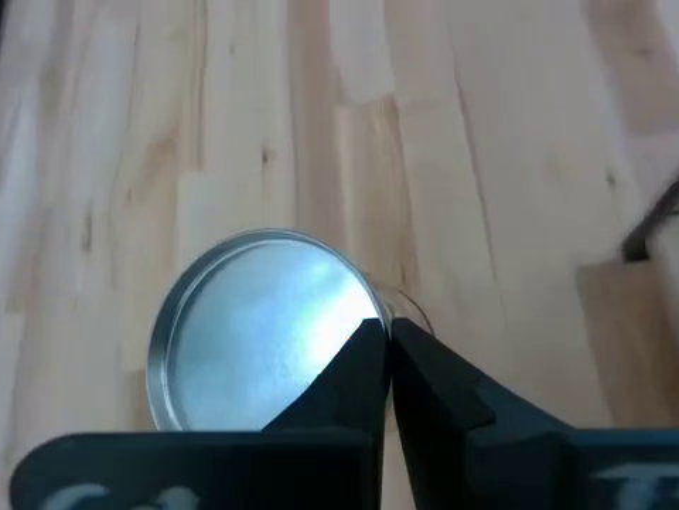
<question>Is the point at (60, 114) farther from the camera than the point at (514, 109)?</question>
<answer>yes</answer>
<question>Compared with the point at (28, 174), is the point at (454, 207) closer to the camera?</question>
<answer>yes</answer>
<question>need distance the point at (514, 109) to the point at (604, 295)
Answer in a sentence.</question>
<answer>A straight line from the point at (514, 109) to the point at (604, 295) would be 0.132 meters long.</answer>
